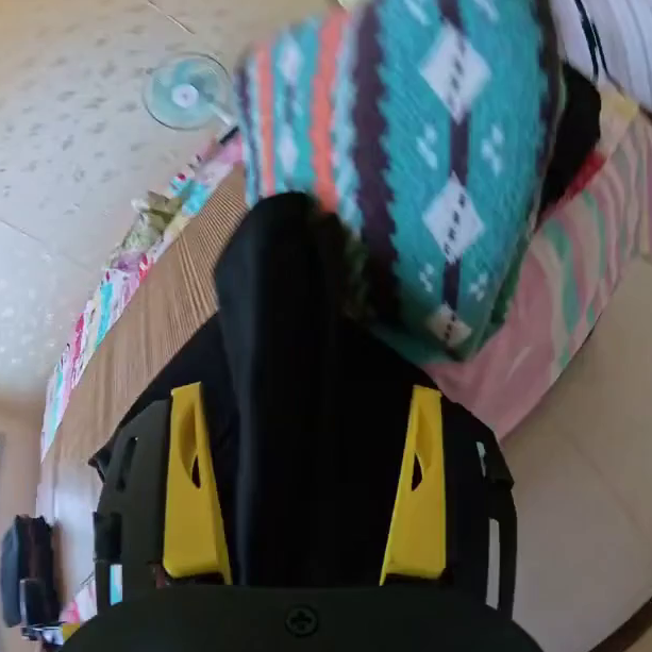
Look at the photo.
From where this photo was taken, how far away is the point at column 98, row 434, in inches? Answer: 24.0 inches
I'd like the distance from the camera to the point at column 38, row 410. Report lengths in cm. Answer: 149.5 centimeters
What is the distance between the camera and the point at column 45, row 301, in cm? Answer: 127.2 centimeters
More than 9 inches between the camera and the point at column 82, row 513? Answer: Yes
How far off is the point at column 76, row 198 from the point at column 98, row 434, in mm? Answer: 1299 millimeters
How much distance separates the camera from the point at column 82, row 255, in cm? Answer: 130.7 centimeters
